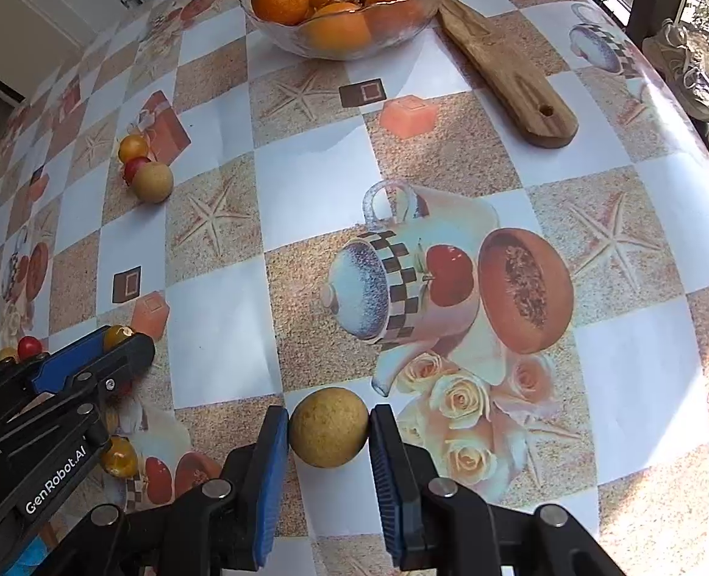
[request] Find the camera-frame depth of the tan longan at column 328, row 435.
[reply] Around 10.5 centimetres.
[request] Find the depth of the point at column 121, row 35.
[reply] Around 32.0 centimetres.
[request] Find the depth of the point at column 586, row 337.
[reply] Around 13.1 centimetres.
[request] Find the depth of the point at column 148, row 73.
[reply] Around 26.0 centimetres.
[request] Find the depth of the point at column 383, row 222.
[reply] Around 16.6 centimetres.
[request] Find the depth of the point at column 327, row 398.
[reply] Around 11.2 centimetres.
